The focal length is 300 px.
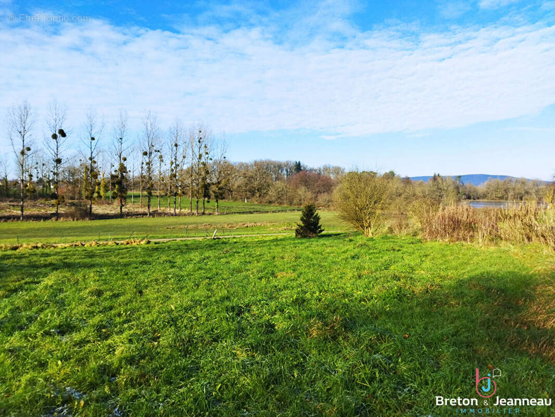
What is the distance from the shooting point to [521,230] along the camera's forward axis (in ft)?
40.5

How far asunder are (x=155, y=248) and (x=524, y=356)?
1467cm

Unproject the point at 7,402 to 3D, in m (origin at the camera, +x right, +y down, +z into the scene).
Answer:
(-3.17, 2.28, 3.55)

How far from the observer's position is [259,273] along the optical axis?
9.20m

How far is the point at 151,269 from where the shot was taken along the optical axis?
33.4ft

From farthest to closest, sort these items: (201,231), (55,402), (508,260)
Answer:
(201,231) > (508,260) > (55,402)

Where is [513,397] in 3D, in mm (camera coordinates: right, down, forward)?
(2803, 2247, 3590)

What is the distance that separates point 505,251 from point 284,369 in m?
10.4

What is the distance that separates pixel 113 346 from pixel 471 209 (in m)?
16.8

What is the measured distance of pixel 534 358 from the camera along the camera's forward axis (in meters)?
4.38

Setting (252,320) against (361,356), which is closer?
(361,356)

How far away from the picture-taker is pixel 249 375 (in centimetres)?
402

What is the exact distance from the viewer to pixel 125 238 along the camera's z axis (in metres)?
22.2

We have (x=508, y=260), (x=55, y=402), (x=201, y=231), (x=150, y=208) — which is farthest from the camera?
(x=150, y=208)

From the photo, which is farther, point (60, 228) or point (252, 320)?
point (60, 228)

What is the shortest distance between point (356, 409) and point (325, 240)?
13984 mm

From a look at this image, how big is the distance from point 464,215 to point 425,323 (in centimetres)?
1193

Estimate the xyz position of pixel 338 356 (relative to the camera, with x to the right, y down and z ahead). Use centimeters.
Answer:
(89, 215, 440)

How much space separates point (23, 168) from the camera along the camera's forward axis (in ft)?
123

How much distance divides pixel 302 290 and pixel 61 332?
16.1 ft

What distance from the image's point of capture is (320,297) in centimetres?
678

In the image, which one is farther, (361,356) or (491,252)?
(491,252)

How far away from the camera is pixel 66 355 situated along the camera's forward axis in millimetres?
4609
